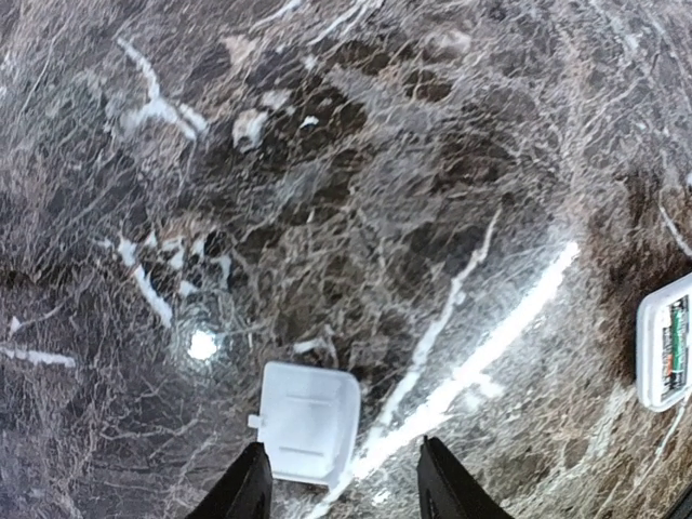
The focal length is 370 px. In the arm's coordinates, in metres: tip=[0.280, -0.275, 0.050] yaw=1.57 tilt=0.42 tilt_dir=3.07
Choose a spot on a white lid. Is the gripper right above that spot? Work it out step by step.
White lid: pixel (306, 424)
Where the gripper would land: (341, 407)
Error right in the picture ≈ -0.014 m
Error up in the picture ≈ -0.007 m
Picture right, in the arm's axes = (cos(yaw), sin(yaw)) = (cos(1.57), sin(1.57)) = (0.001, 1.000)
Picture up, in the arm's axes = (-sin(yaw), cos(yaw)) = (-1.000, 0.001)
Move = error right * picture right + error up * picture up = -0.014 * (0.001, 1.000) + (-0.007) * (-1.000, 0.001) = (0.007, -0.014) m
Goal = tip + move = (0.280, -0.275) + (0.007, -0.014) = (0.287, -0.289) m
Distance to move = sqrt(0.007^2 + (-0.014)^2) = 0.016 m
Lined up (within 0.02 m)? 0.016 < 0.02, so yes
